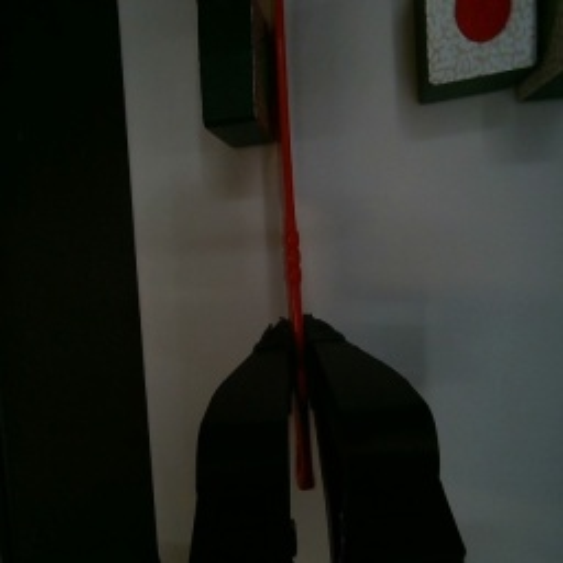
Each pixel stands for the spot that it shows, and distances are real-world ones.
What is the direct line distance between pixel 328,166 and pixel 432,306?
Answer: Looks like 2.5 inches.
Estimate depth: pixel 355,238.
Answer: Approximately 5.8 inches.
What is the depth value of pixel 207,390?
Answer: Pixel 207,390 sits about 6.5 inches away.
